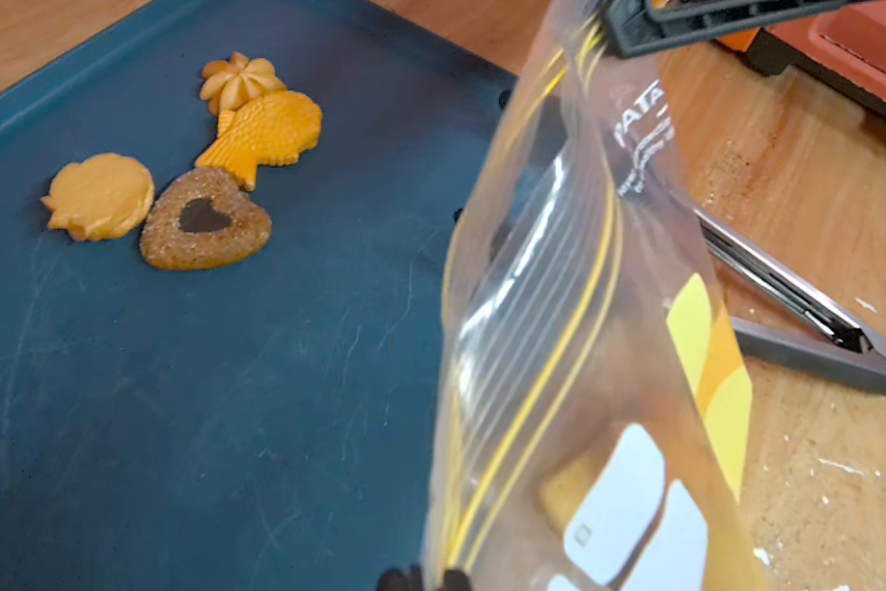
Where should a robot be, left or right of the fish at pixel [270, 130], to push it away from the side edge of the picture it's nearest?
left

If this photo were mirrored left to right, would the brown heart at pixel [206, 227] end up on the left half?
no

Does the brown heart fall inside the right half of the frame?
no

